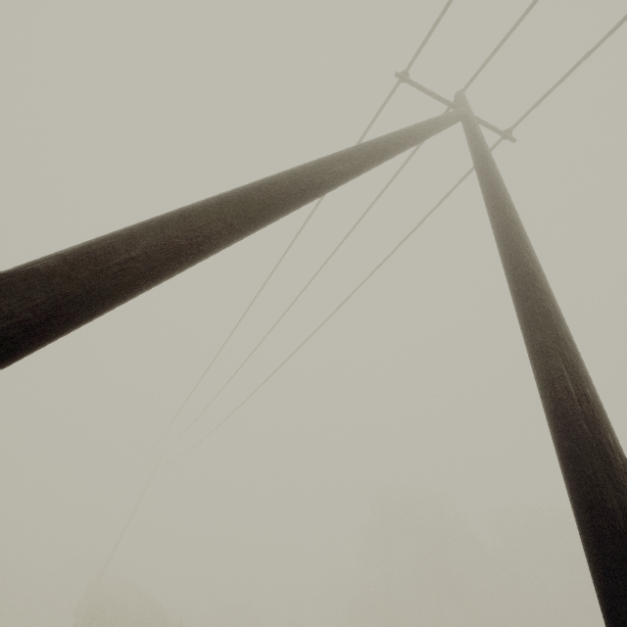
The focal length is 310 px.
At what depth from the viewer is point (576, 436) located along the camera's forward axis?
58.9 inches

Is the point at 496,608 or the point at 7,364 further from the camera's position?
the point at 496,608

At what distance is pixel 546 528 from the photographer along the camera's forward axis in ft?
102

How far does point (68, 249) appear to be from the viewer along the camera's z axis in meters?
1.06

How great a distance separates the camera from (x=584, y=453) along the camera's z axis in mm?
1438

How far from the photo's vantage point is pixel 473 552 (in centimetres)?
3106

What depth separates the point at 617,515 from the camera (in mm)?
1247

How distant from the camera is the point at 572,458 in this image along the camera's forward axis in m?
1.46

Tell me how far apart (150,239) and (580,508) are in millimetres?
2104

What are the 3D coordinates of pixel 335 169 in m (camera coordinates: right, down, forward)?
(0.15, -1.01, 2.20)

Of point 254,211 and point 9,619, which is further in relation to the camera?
point 9,619

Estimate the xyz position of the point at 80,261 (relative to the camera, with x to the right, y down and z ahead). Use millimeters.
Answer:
(-764, -172, 1029)

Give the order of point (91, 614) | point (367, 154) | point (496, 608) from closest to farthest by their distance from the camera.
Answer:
point (367, 154), point (91, 614), point (496, 608)

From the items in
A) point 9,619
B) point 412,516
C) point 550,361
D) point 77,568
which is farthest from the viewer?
point 77,568

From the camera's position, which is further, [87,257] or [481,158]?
[481,158]

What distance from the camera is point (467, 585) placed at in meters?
26.7

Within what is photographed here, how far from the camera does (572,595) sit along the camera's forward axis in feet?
83.0

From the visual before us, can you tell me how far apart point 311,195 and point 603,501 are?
6.82 ft
